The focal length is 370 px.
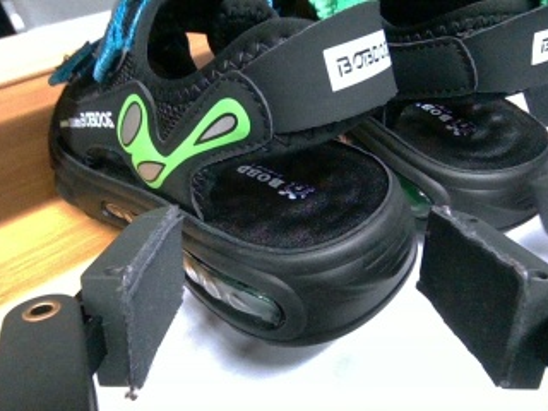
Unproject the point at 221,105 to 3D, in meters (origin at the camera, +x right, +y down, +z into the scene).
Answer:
(-0.013, -0.024, 0.089)

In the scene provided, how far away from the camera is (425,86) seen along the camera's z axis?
120 millimetres

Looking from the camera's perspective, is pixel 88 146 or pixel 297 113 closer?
pixel 297 113

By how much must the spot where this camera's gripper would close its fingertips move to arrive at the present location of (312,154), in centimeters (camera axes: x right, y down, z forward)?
(0.4, -2.3, 1.3)

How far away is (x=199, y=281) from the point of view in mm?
111

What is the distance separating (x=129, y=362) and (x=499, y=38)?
12.1cm

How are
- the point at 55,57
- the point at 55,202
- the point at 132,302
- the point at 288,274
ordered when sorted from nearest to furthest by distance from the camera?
the point at 132,302 → the point at 288,274 → the point at 55,202 → the point at 55,57

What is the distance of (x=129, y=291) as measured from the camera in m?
0.066

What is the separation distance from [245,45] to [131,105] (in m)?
0.046

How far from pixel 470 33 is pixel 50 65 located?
0.908ft

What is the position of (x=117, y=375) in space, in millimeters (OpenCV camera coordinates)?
(-29, 32, 69)

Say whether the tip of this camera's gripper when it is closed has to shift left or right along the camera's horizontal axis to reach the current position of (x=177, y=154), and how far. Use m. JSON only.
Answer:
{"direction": "left", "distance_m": 0.036}

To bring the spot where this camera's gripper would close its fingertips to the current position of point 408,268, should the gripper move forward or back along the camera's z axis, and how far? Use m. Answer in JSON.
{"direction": "back", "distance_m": 0.020}

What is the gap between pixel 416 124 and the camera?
15.0 centimetres

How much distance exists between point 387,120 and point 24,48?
1.122ft

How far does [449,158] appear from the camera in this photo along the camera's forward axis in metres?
0.135

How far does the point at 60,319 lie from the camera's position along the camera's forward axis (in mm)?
60

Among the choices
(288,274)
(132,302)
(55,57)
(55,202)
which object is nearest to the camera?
(132,302)

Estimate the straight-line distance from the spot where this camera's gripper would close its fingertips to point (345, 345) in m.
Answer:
0.046

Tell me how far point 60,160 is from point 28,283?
50mm

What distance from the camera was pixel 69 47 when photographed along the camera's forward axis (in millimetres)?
313

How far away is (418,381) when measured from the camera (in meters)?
0.118

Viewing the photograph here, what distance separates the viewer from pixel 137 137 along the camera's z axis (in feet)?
0.365

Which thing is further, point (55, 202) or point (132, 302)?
point (55, 202)

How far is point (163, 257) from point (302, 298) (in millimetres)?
37

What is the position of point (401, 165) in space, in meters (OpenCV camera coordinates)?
(0.046, -0.015, 0.136)
